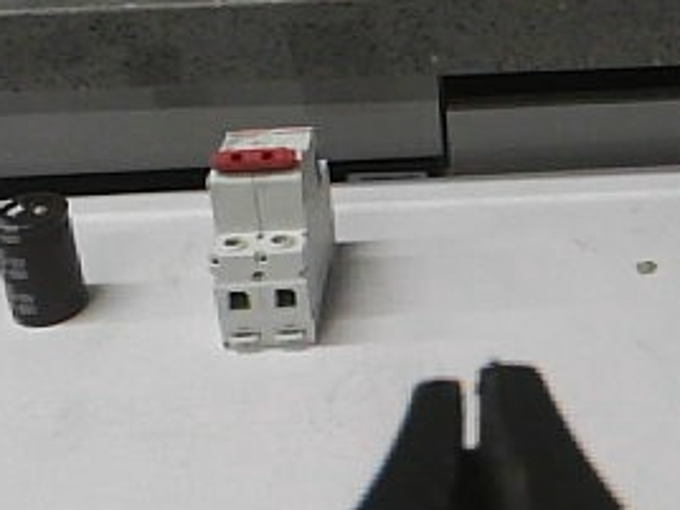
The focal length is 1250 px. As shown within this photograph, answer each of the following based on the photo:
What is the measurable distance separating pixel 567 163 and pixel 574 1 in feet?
0.304

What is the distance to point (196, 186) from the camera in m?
0.627

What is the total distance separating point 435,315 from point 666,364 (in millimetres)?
94

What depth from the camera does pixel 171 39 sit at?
0.564m

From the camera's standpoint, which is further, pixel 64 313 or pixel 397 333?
pixel 64 313

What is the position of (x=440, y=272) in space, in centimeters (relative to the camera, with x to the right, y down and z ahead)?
(4.2, 0.8, 52.2)

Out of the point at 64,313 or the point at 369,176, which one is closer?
the point at 64,313

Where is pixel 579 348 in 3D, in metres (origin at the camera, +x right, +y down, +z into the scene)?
(0.089, 0.035, 0.463)

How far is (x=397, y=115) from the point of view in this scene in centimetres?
59.6

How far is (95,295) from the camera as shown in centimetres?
53.9

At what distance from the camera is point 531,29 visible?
54.3 centimetres

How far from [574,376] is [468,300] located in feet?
0.220

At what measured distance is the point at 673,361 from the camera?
44.9cm

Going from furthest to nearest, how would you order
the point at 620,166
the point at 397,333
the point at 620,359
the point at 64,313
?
the point at 620,166 → the point at 64,313 → the point at 397,333 → the point at 620,359

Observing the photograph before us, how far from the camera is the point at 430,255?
1.763 feet

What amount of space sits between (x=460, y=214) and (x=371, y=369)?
0.122 meters

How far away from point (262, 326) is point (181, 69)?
14.8cm

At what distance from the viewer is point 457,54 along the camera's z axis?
0.553 metres

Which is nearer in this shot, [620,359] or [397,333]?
[620,359]

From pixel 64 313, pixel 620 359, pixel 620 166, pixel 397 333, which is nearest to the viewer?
pixel 620 359

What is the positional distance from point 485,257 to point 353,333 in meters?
0.074

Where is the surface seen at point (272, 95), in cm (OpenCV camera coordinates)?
(-3.2, -7.6, 59.5)

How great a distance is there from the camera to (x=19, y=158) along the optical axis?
63.5cm
